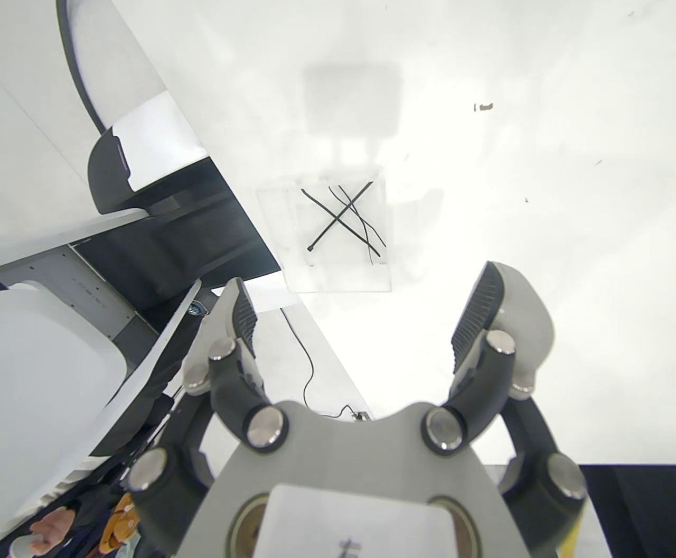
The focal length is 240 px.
Estimate how far from the lens point (147, 316) is. (in cm) -> It's about 53.7 cm away.
please estimate depth for point (283, 78)
(in cm) -> Roughly 16.5 cm.
Estimate how far from the lens point (281, 72) is. (in cm) -> Around 16.4 cm.
Which of these two is further from the camera: point (625, 34), point (568, 217)? -> Point (568, 217) is further away.
camera to point (229, 35) distance pls
(in cm) -> I'd say 15.7 cm.
Quick one: depth of point (479, 204), in cm? -> About 19.0 cm from the camera.
